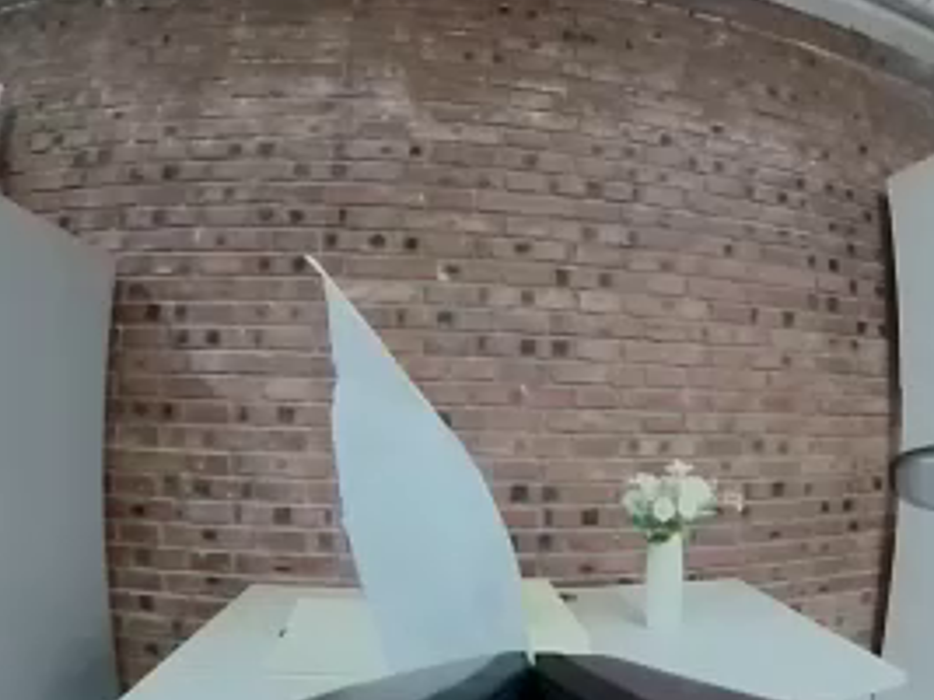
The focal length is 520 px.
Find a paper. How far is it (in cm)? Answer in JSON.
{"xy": [435, 565], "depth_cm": 12.8}
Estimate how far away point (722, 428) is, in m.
1.35
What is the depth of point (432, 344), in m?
1.22
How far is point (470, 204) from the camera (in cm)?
123.9
